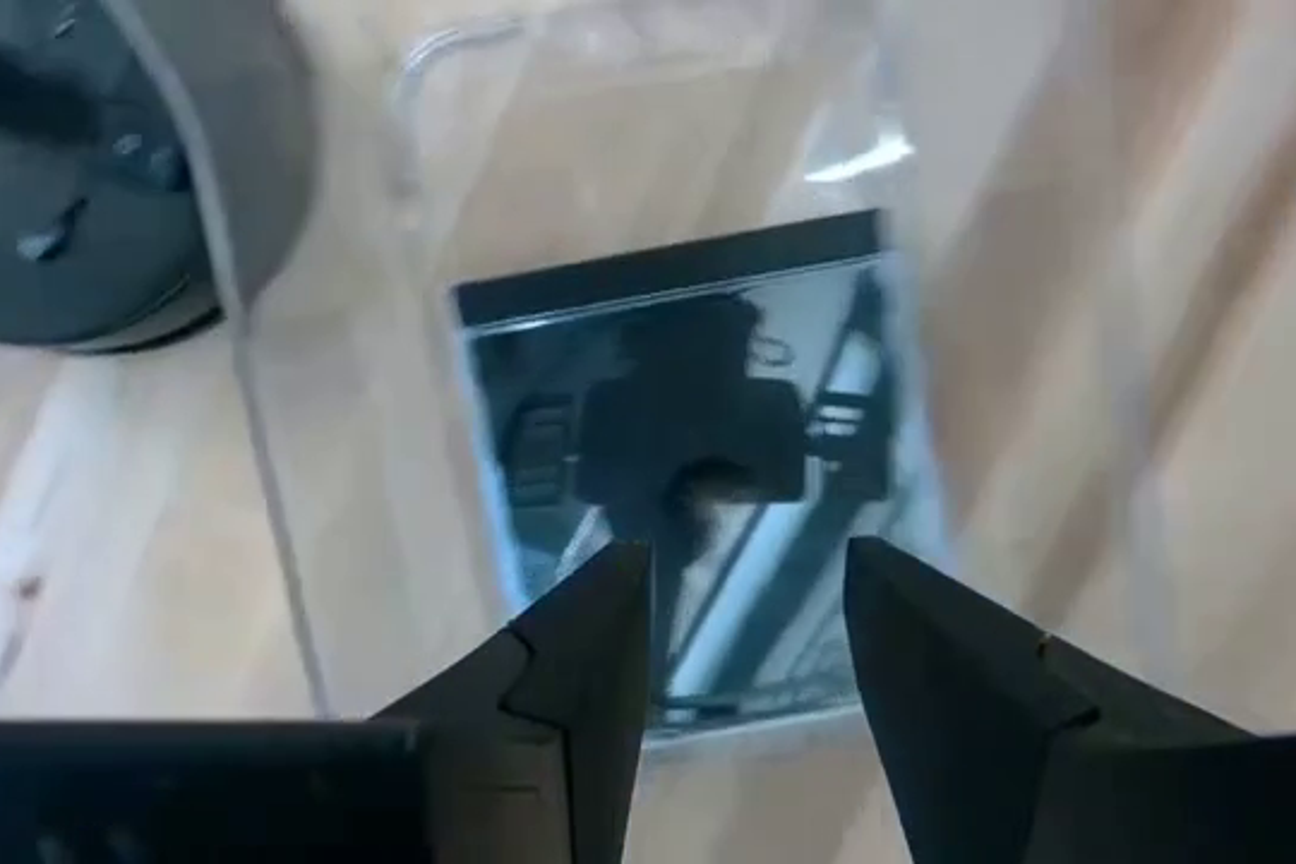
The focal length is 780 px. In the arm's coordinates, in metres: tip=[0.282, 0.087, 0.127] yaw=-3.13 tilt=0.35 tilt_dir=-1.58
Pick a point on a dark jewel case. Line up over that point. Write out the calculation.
Dark jewel case: at (687, 550)
Spot straight below the gripper: (727, 507)
Offset right in the picture ≈ -0.012 m
Offset up in the picture ≈ -0.013 m
Picture right, in the arm's axes = (cos(yaw), sin(yaw)) = (cos(-3.13), sin(-3.13)) = (-1.000, -0.012)
Picture up, in the arm's axes = (-sin(yaw), cos(yaw)) = (0.012, -1.000)
Move = offset right × picture right + offset up × picture up = -0.012 × (-1.000, -0.012) + (-0.013) × (0.012, -1.000) = (0.012, 0.013) m
New position = tip + move = (0.282, 0.087) + (0.012, 0.013) = (0.294, 0.100) m
Distance to move = √(0.012² + 0.013²) = 0.018 m
Already lined up (within 0.02 m)? 0.018 < 0.02, so yes
